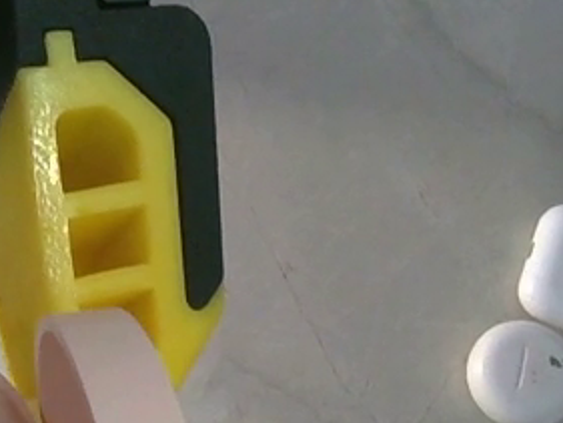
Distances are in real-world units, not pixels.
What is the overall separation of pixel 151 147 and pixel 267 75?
0.313m

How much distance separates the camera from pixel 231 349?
14.05 inches

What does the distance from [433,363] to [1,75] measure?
30.8cm

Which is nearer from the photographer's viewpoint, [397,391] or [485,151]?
[397,391]

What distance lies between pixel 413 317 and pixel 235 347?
0.283 ft

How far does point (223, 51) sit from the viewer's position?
406 mm

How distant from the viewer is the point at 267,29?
415 millimetres

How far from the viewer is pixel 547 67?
0.439 m

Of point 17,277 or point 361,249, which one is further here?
point 361,249

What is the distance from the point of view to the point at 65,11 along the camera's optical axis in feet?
0.309

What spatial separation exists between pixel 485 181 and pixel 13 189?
0.339 meters

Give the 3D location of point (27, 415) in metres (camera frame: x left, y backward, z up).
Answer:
(0.031, -0.091, -0.025)

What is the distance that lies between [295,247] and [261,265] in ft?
0.062

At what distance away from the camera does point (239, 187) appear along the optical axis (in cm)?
38.4

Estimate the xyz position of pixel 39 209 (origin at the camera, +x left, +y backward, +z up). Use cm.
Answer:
(2.9, -9.2, 0.0)

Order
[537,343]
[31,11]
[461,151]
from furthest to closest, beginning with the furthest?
1. [461,151]
2. [537,343]
3. [31,11]

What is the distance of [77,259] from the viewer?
0.322 feet

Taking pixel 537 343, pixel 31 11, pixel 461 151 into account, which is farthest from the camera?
pixel 461 151

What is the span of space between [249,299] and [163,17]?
273mm

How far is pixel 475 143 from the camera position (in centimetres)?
41.6

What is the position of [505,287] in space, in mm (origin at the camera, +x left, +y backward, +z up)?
(-107, -393, -38)

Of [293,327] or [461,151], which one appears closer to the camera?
[293,327]

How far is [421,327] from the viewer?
0.378m
